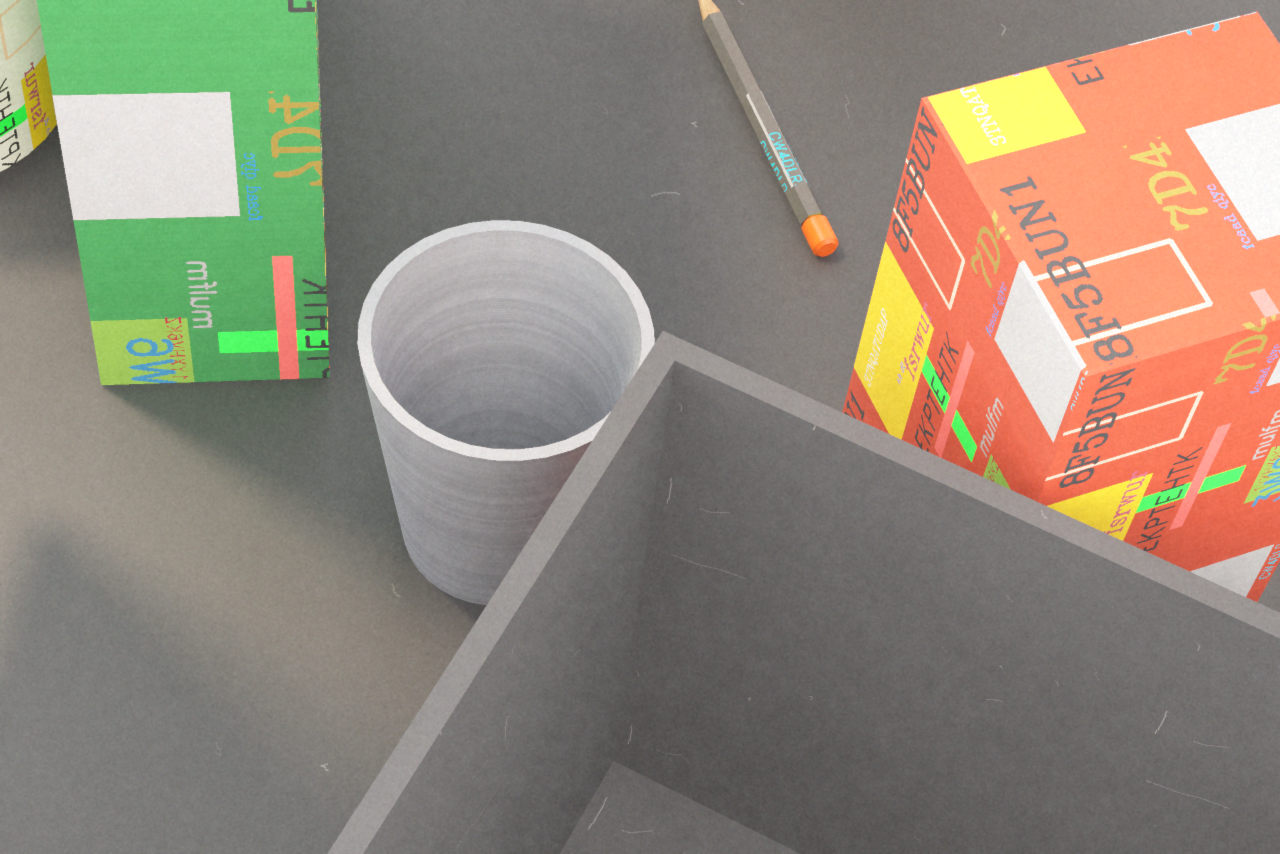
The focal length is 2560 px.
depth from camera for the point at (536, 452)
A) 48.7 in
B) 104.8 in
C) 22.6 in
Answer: C) 22.6 in
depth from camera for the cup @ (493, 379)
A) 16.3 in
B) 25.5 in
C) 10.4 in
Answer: B) 25.5 in
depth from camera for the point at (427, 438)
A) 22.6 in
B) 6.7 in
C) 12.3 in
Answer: A) 22.6 in
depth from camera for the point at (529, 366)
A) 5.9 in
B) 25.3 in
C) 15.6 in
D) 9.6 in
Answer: B) 25.3 in
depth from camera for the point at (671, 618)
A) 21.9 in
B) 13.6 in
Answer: A) 21.9 in
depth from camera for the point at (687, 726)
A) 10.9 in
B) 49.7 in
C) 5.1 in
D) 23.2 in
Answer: D) 23.2 in
